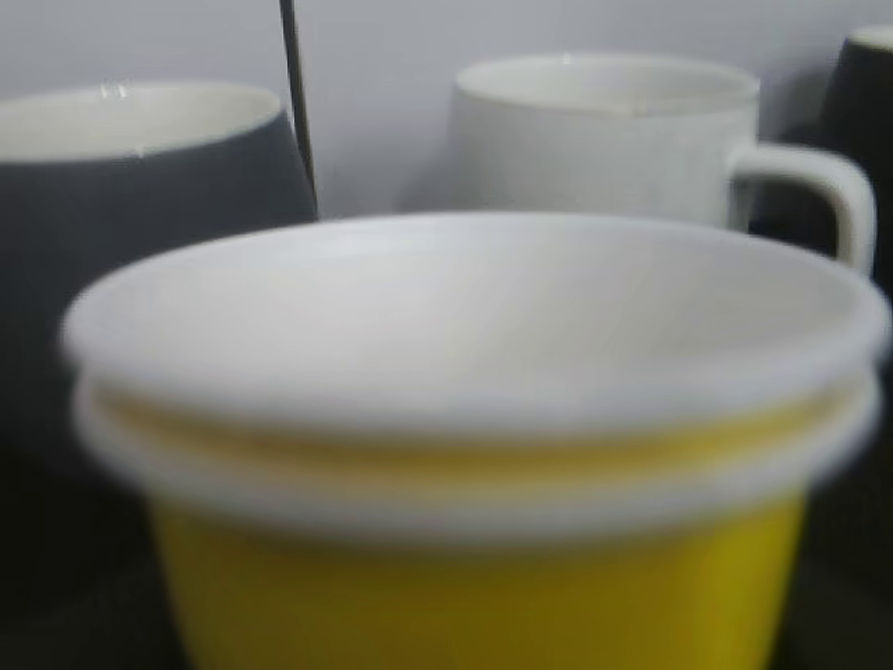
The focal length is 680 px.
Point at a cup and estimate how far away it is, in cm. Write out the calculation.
Location: (611, 133)
Edge pixels: (454, 114), (866, 179)
Span in pixels = √((866 − 454)² + (179 − 114)²) = 417 px
Real span ≈ 9.7 cm
Depth = focal length × real span / span in pixels = 680 × 9.7 / 417 = 15.8 cm
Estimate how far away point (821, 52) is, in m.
0.28
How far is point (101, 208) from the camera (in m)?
0.13
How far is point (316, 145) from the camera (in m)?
0.24
